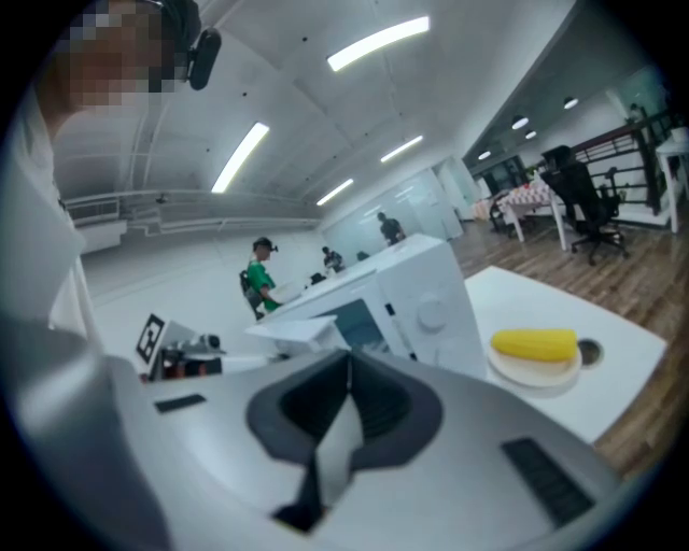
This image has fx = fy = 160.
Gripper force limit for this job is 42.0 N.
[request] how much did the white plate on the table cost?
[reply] Can't tell the plate's price from a photo.
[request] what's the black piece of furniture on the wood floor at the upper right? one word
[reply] chair
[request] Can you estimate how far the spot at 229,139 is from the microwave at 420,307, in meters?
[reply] 3.39
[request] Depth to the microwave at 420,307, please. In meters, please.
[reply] 0.19
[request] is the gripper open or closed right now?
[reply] closed, or nearly so
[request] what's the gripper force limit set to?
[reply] 42.0 N
